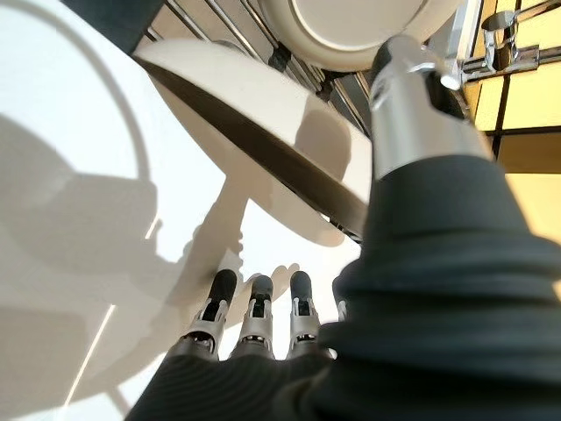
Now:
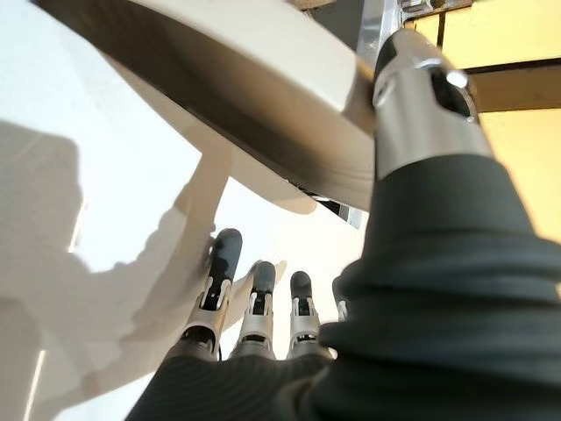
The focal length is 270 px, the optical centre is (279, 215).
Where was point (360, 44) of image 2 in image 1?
hidden
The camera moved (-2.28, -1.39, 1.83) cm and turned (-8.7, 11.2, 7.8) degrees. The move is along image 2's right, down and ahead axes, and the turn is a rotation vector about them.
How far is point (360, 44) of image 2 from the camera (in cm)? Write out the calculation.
Match in image 1: hidden, so can't triangulate
Depth by eye ~ 40.0 cm
